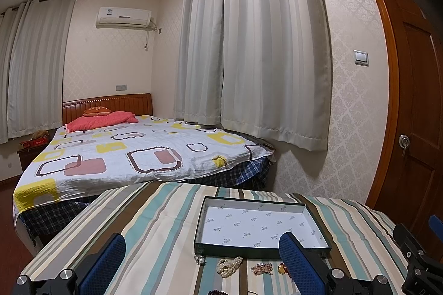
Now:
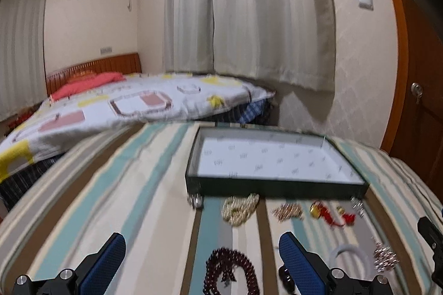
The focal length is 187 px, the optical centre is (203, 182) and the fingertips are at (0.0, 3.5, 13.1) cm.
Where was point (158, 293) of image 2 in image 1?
out of view
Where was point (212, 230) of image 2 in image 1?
[209, 279]
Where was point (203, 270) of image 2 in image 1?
out of view
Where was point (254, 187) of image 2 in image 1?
[240, 251]
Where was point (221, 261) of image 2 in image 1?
out of view
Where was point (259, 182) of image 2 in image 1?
[244, 248]
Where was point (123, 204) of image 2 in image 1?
[148, 257]
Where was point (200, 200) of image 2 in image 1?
[202, 259]
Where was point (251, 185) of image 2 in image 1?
[238, 250]
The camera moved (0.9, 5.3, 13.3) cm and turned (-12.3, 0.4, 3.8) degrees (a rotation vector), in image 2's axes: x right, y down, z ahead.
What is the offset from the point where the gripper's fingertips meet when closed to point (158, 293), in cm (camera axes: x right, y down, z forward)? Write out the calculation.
Same point in image 1: out of view, so can't triangulate
Depth ≈ 15.6 cm
Right of the camera ≈ -4.3 cm
Down from the camera ≈ 10.8 cm
Offset = (right, down, depth) - fingertips = (-4.3, 10.8, 15.6) - (0.0, 3.5, 13.1) = (-4.3, 7.3, 2.5) cm
Would the fingertips close on that exact spot? no
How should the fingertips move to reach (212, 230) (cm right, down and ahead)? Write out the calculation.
Same point in image 1: (209, 279)
Lens distortion: too large to triangulate
Depth ≈ 22.1 cm
Right of the camera = (x - centre x) × depth / focal length = (212 - 203) × 22.1 / 187 = 1.1 cm
Down from the camera = (y - centre y) × depth / focal length = (230 - 182) × 22.1 / 187 = 5.7 cm
Offset = (right, down, depth) - fingertips = (1.1, 5.7, 22.1) - (0.0, 3.5, 13.1) = (1.1, 2.2, 9.0) cm
Would the fingertips close on that exact spot? no
